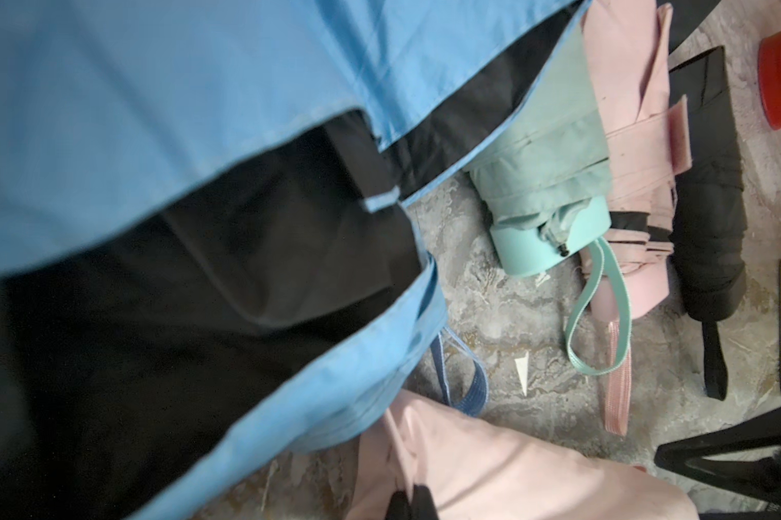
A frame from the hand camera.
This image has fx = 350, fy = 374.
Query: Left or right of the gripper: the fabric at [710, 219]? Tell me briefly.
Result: Right, no doubt.
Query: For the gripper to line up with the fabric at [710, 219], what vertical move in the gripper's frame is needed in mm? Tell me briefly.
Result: Roughly 36 mm up.
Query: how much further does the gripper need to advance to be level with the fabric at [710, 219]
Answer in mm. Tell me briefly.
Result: 156 mm forward.
